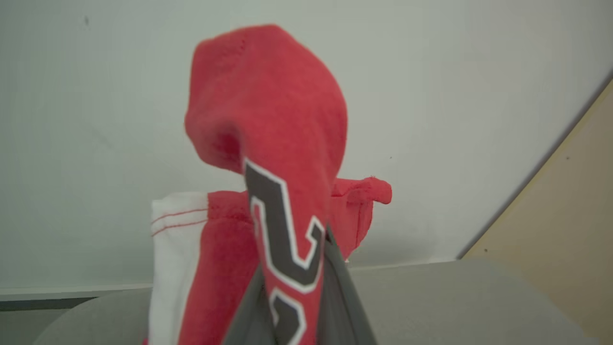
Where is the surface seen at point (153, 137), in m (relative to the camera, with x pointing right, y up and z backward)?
(-0.242, 0.086, -0.366)

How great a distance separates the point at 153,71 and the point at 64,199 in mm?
272

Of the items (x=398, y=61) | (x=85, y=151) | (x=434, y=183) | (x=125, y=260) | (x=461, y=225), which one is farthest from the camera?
(x=461, y=225)

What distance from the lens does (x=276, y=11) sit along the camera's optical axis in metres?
0.32

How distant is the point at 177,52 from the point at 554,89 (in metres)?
0.86

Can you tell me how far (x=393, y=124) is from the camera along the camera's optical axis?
48.2cm

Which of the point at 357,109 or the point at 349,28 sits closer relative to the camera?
the point at 349,28

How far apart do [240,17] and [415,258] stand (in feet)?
2.85

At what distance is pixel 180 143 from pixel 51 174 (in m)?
0.21

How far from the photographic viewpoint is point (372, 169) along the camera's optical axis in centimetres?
53.4

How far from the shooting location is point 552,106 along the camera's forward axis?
580 millimetres

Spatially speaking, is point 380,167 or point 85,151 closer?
point 85,151

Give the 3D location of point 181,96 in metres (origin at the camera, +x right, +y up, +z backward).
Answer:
(-0.186, 0.144, -0.345)

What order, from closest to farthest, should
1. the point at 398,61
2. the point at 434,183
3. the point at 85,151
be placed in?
1. the point at 85,151
2. the point at 398,61
3. the point at 434,183

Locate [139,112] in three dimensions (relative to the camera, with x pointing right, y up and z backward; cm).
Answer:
(-24.8, 11.8, -34.0)

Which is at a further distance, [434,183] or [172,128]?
[434,183]

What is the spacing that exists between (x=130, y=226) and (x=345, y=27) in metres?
0.52

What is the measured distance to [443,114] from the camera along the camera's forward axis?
50.3 centimetres

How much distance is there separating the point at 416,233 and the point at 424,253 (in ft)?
0.52

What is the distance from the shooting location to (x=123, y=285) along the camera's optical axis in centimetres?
51.4

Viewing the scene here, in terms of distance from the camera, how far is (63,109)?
0.31 m

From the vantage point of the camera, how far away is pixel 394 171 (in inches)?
22.01

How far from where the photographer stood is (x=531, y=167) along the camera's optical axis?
0.66 metres
